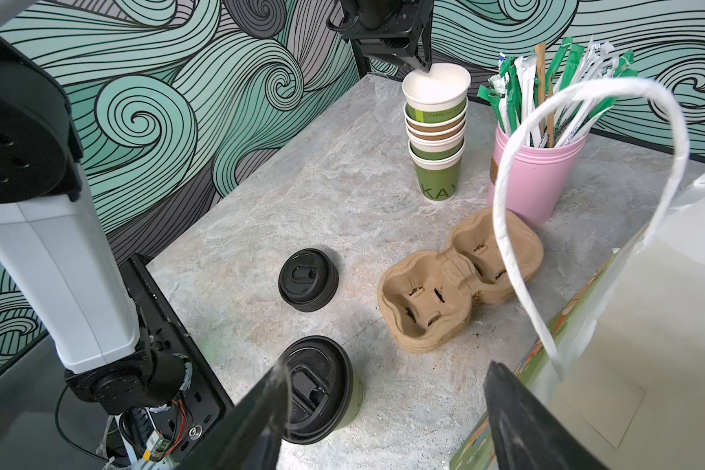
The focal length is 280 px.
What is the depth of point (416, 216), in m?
0.498
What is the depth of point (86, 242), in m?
0.227
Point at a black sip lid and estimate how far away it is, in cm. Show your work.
Pixel: (307, 275)
Opposite edges: (287, 260), (329, 301)
Size in pixels = sqrt((329 - 287)^2 + (301 - 260)^2) = 59 px
True size: about 9.0 cm
Depth = focal length * true size / size in pixels = 280 * 9.0 / 59 = 42.7 cm
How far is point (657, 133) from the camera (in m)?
0.497
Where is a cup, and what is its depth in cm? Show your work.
Pixel: (435, 89)
Opposite edges: (403, 93), (466, 93)
Size in pixels = 466 - 403 = 63 px
True size: about 7.9 cm
Depth = focal length * true size / size in pixels = 280 * 7.9 / 63 = 35.1 cm
